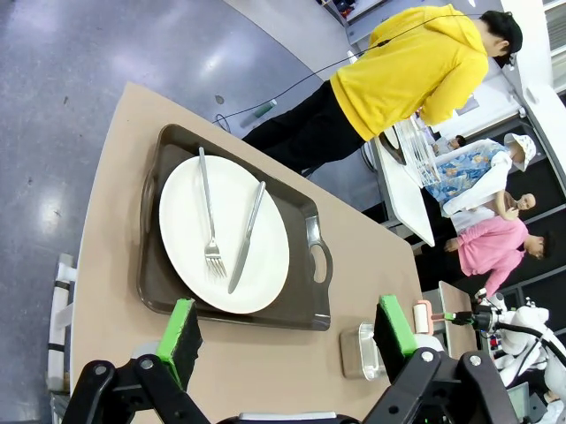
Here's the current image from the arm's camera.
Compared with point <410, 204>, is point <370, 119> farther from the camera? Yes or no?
no
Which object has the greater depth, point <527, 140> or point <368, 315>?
point <527, 140>
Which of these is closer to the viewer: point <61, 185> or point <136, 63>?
point <61, 185>
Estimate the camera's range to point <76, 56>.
117 cm
